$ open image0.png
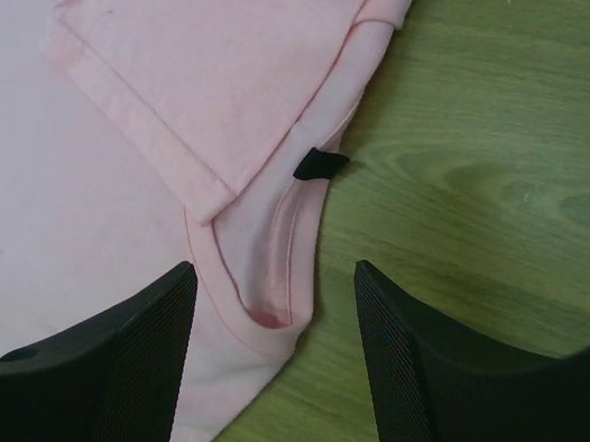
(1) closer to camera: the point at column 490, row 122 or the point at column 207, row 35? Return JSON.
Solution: {"value": "point at column 490, row 122"}
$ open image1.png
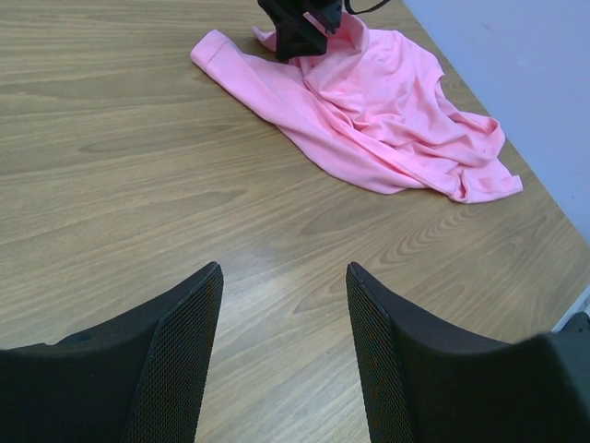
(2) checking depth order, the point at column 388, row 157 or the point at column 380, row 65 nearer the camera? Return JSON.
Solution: {"value": "point at column 388, row 157"}
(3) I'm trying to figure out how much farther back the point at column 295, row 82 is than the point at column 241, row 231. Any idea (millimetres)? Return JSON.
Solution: {"value_mm": 102}
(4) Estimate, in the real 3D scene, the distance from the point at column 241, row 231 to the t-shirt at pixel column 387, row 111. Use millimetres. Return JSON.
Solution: {"value_mm": 301}
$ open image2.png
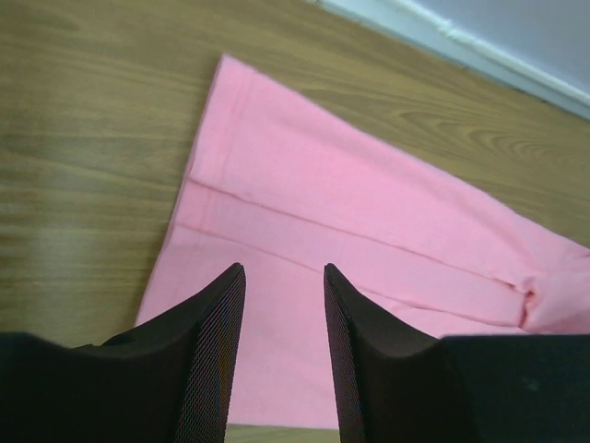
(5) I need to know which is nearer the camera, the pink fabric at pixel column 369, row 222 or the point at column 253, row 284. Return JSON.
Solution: {"value": "point at column 253, row 284"}
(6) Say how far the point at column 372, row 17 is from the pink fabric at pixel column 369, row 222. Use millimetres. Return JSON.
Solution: {"value_mm": 183}
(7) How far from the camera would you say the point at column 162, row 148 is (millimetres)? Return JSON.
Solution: {"value_mm": 229}
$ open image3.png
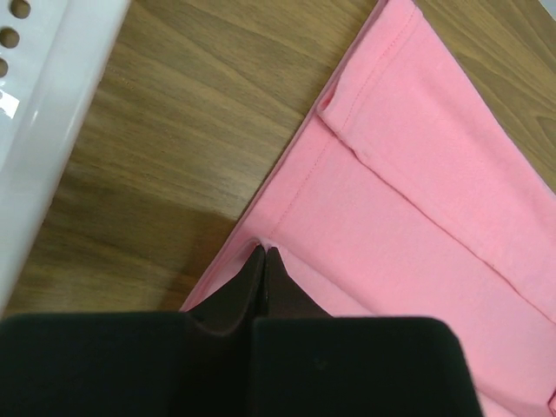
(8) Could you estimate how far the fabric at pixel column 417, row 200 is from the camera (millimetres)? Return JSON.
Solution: {"value_mm": 225}
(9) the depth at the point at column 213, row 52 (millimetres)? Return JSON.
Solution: {"value_mm": 162}
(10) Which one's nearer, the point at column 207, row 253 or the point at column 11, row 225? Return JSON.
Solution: {"value": "point at column 11, row 225"}
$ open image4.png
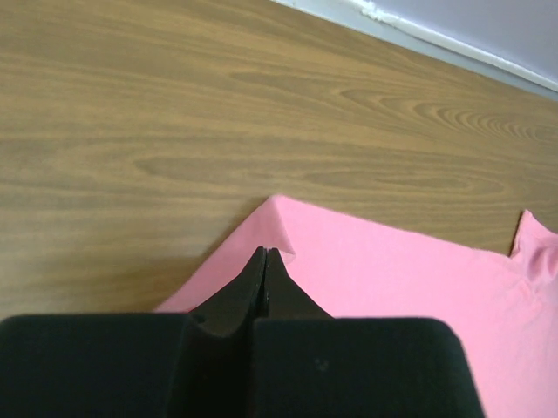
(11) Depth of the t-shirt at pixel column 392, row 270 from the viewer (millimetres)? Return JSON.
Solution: {"value_mm": 281}
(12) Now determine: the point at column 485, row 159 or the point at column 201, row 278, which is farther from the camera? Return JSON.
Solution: {"value": "point at column 485, row 159"}
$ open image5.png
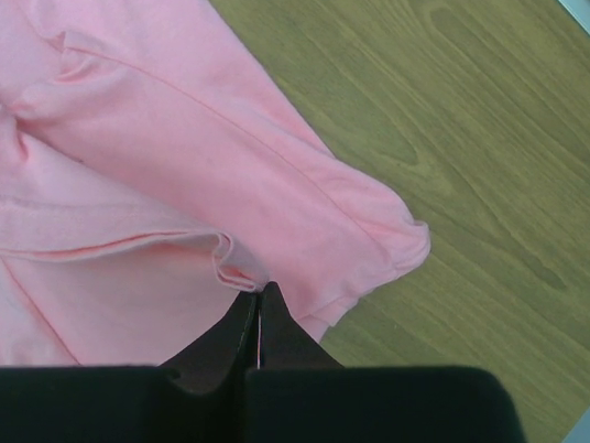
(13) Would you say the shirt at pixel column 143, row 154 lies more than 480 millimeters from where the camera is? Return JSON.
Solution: {"value": false}
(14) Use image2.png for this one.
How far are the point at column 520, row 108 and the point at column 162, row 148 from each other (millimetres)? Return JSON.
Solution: {"value_mm": 390}
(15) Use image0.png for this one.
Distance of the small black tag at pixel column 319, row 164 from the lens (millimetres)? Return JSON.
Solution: {"value_mm": 197}
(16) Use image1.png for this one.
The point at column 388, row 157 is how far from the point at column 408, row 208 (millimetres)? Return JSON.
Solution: {"value_mm": 72}
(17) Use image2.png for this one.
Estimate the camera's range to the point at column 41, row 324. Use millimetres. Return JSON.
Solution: {"value_mm": 200}
